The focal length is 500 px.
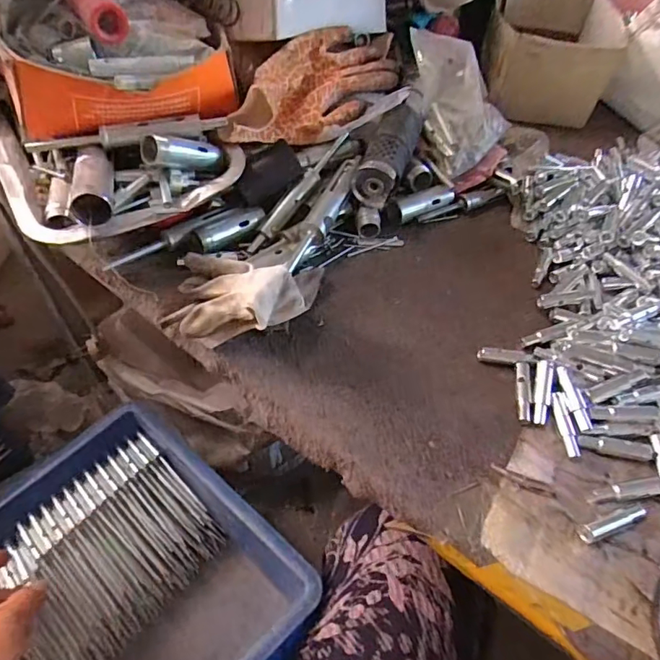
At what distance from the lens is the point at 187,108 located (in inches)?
16.65

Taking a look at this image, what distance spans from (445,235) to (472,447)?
0.224 m

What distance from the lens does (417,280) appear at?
0.454 meters

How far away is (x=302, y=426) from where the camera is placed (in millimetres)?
355

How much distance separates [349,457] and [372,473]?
0.74 inches

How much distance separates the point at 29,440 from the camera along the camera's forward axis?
2.878ft

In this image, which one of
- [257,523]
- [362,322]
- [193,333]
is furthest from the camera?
[257,523]

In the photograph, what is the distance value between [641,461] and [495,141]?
0.335m

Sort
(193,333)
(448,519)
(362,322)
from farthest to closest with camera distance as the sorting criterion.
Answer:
1. (362,322)
2. (193,333)
3. (448,519)

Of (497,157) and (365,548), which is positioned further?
(497,157)

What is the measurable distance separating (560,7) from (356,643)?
779 millimetres

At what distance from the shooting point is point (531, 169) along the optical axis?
1.791 ft

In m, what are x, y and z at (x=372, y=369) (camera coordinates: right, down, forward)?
(0.034, 0.031, 0.389)

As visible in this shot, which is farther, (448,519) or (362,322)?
(362,322)

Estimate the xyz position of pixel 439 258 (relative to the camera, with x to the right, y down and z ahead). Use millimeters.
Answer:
(103, -67, 471)

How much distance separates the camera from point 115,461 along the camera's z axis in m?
0.545

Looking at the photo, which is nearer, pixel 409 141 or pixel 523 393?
pixel 523 393

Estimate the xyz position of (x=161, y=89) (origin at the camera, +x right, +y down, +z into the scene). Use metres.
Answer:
(-0.133, -0.190, 0.393)

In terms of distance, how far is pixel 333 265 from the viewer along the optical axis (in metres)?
0.455

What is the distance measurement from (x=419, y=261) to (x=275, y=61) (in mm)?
231

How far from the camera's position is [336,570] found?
44.6 centimetres

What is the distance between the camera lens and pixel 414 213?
1.592ft

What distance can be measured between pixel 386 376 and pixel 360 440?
59mm
